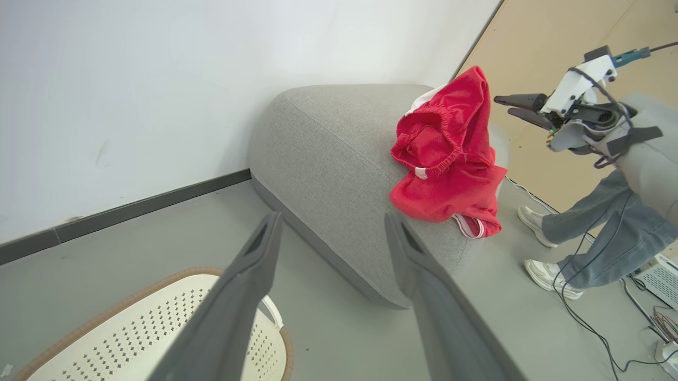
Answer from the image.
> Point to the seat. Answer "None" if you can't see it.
x=328, y=143
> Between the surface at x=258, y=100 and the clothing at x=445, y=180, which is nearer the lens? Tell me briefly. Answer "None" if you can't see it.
The nearer one is the clothing at x=445, y=180.
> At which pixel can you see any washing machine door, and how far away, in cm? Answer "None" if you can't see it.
None
